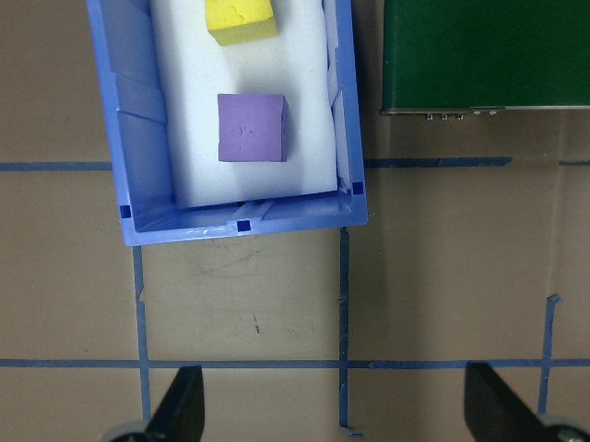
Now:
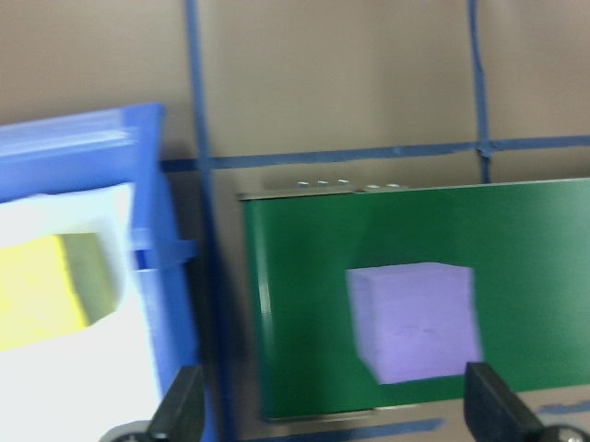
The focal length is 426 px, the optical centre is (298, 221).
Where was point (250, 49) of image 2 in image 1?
out of view
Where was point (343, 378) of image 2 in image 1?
[453, 81]
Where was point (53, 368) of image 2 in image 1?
[232, 76]
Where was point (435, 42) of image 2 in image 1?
out of view
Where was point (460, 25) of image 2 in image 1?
out of view
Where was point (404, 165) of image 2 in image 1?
out of view
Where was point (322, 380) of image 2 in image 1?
[437, 81]
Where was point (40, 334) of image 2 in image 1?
[245, 18]
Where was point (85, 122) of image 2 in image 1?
out of view
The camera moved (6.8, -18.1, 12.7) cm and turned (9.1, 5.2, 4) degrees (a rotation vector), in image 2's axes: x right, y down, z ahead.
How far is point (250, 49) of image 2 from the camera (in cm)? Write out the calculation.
In image 1: out of view, so can't triangulate
Depth ≈ 35.9 cm
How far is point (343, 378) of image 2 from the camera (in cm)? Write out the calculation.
In image 1: (453, 81)
Lens distortion: small
With the camera's turn undone = (453, 81) rotated by (-9.1, -5.2, -4) degrees = (398, 147)
Parallax in y = 147 - 378 = -231 px
Pixels from centre = 147 - 221 = -74 px
Depth = (focal length * move down - pixels from centre * move ahead) / parallax = (426 * (-18.1) - (-74) * 12.7) / (-231) = (-7710.6 - (-939.8)) / (-231) = -6770.8 / (-231) = 29.3 cm
